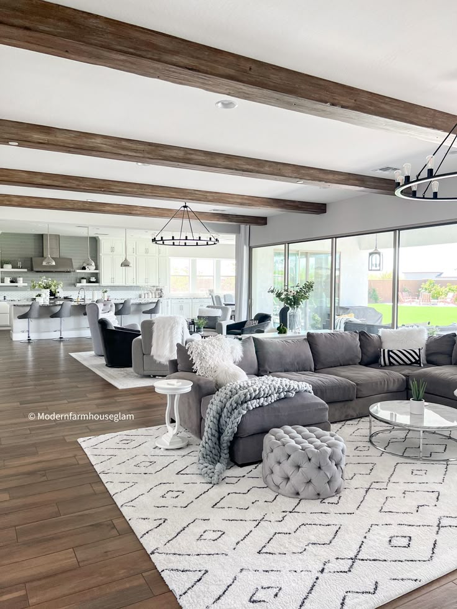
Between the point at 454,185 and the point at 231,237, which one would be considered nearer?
the point at 454,185

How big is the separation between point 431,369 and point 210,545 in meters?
3.46

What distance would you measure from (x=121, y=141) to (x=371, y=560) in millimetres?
4044

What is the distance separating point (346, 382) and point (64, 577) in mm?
3100

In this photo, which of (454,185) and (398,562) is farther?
(454,185)

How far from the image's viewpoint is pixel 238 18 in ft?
7.98

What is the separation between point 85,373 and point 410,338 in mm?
4509

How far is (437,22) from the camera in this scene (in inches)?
96.3

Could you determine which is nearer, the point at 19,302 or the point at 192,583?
the point at 192,583

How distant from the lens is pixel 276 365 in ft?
16.0

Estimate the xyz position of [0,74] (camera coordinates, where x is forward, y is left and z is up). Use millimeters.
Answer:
(3152, 1552, 1566)

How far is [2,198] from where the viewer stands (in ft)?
24.1

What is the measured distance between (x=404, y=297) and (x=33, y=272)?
32.7 ft

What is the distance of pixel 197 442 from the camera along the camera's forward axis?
3.94m

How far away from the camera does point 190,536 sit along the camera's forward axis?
2.49 m

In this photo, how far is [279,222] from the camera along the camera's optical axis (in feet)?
31.8

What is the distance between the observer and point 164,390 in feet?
11.9

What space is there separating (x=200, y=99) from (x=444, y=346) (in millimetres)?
3867

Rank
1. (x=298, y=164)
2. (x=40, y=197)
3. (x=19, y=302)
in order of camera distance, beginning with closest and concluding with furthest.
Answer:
(x=298, y=164)
(x=40, y=197)
(x=19, y=302)

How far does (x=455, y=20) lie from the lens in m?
2.42

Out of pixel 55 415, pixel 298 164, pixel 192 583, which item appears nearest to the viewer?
pixel 192 583

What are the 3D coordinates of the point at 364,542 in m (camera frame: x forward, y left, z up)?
(2.44, -0.72, -1.25)

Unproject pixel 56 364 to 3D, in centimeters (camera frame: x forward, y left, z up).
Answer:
(755, 282, -97)
